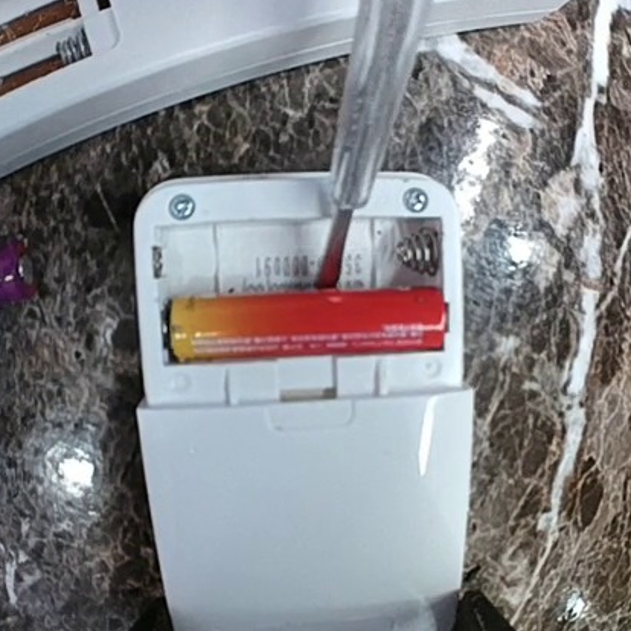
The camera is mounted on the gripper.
Which image direction, right or left, takes a centred tool away from the spring at 419,250?
a. right
b. left
b

Working up from the photo's lower edge, would the screwdriver at 397,3 be met later than the spring at 419,250?
a. no
b. yes
b

